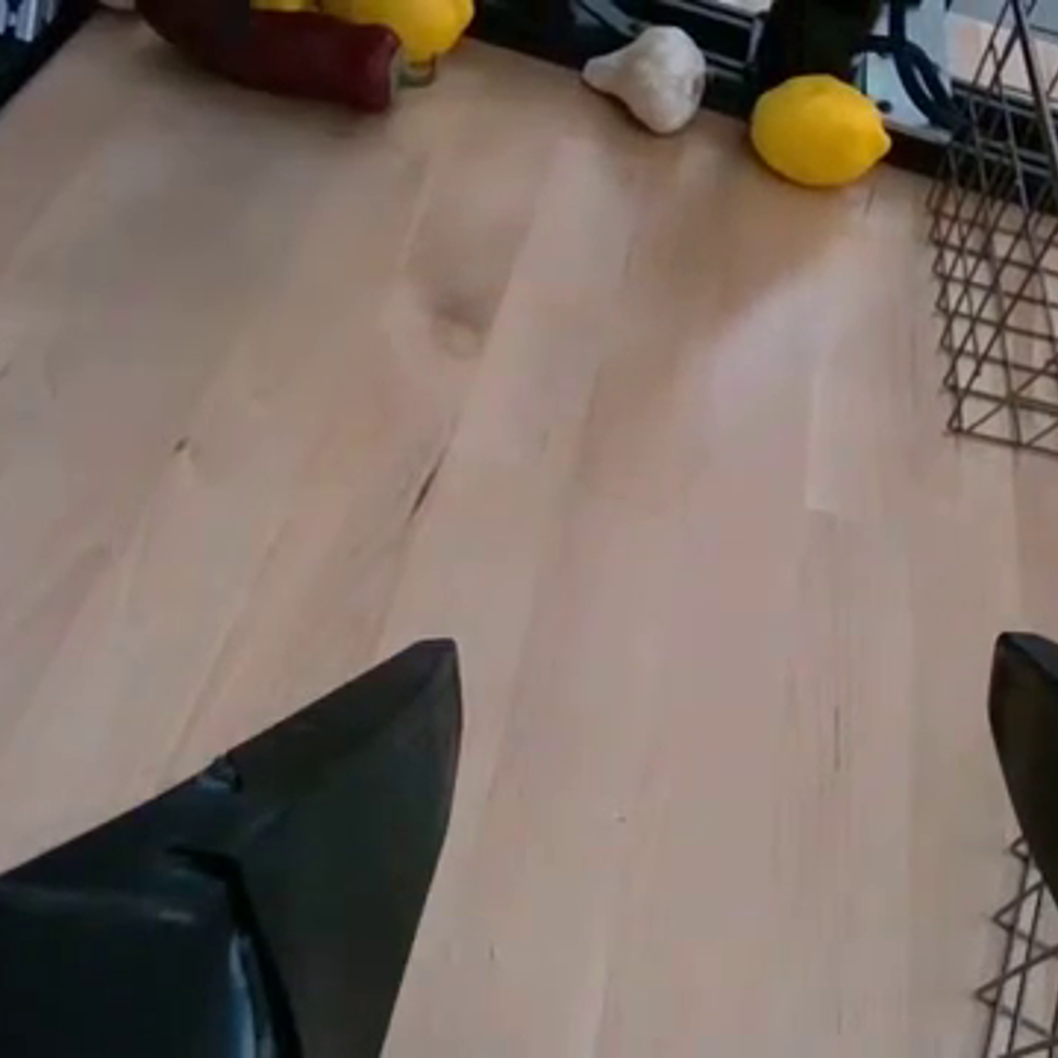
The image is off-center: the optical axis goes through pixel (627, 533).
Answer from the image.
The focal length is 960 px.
I need the 3D location of the lemon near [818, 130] in the camera's coordinate frame (x right, y up, z backward). What is it in cm?

(9.8, 20.0, -47.5)

What is the 3D position of the white garlic bulb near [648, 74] relative to the camera, given as x, y, z in cm with axes x right, y up, z backward?

(1.3, 23.1, -48.1)

